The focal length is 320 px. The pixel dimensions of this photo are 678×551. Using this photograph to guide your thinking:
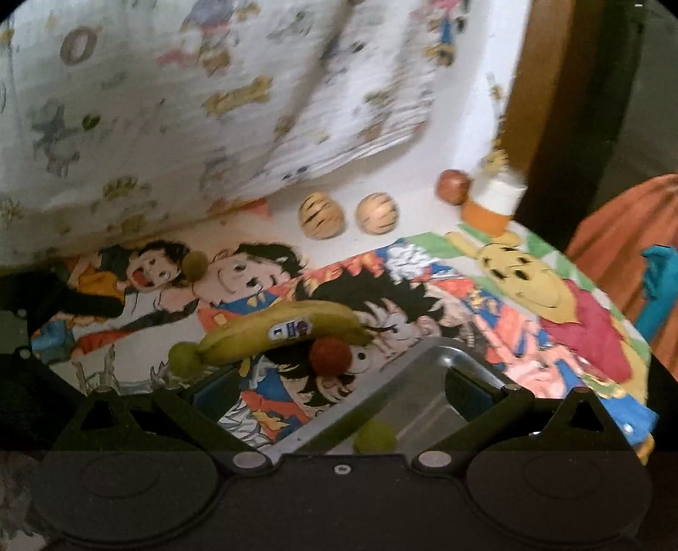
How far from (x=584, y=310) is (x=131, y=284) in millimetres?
554

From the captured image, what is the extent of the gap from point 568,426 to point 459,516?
0.04 m

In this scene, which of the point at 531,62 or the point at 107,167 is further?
the point at 531,62

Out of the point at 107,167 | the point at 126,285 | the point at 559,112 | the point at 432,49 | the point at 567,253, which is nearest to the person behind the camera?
the point at 107,167

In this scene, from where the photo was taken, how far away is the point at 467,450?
58mm

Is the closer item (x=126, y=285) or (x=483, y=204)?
(x=126, y=285)

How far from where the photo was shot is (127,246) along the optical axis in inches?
11.42

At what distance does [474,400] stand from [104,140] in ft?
1.07

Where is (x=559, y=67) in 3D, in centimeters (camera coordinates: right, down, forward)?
(34.2, -35.4, 31.1)

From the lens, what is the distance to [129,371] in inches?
7.80

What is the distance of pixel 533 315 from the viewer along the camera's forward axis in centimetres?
31.2

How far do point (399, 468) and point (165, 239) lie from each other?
0.35 meters

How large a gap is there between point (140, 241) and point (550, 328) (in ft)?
1.51

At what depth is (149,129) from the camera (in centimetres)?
22.1

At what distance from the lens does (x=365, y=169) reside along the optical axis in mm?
447

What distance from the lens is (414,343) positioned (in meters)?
0.27

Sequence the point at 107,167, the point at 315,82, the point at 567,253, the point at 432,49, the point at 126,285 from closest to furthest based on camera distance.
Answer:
the point at 107,167 → the point at 126,285 → the point at 315,82 → the point at 432,49 → the point at 567,253

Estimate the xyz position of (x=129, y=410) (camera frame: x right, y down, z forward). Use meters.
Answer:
(-0.054, 0.030, 0.062)

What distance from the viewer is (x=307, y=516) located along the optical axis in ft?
0.13

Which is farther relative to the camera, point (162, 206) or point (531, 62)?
point (531, 62)

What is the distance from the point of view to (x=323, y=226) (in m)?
0.35

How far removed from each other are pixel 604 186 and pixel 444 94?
0.40m

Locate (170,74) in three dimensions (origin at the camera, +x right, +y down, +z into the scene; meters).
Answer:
(-0.150, -0.190, 0.198)
